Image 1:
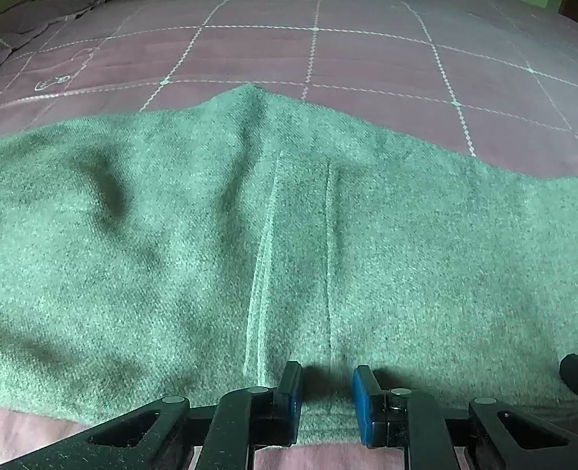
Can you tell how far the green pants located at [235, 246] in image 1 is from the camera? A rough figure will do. 21 cm.
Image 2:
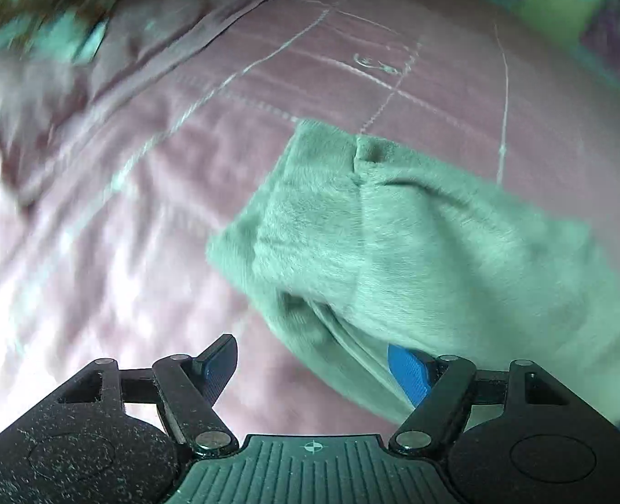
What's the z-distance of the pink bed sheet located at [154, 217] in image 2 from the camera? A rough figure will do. 24 cm.
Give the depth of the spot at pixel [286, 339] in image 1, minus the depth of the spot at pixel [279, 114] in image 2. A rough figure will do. -12 cm.
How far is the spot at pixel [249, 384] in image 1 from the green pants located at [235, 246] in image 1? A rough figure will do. 8 cm.
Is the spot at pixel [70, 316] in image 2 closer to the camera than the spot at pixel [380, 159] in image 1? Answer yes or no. Yes.
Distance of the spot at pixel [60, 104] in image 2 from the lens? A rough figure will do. 22 cm.
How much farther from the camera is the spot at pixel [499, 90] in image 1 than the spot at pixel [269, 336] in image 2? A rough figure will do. 17 cm.
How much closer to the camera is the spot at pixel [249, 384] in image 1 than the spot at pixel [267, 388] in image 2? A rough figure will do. 4 cm.
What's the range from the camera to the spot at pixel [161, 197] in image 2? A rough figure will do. 24 cm.
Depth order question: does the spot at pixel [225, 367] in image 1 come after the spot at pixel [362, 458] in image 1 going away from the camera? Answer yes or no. Yes.
